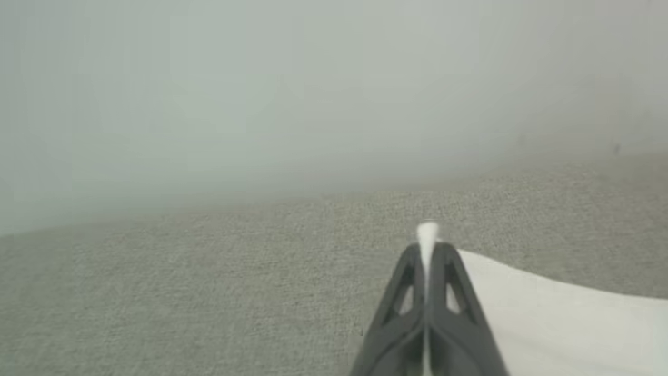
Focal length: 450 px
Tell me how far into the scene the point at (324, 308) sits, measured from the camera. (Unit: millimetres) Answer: approximately 163 millimetres
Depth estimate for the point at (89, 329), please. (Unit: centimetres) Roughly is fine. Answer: approximately 18 centimetres
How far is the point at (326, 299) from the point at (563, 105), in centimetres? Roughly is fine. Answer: approximately 27 centimetres
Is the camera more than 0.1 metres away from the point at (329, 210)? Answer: yep
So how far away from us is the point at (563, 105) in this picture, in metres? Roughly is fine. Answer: approximately 0.33 metres
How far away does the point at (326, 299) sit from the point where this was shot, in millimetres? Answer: approximately 167 millimetres
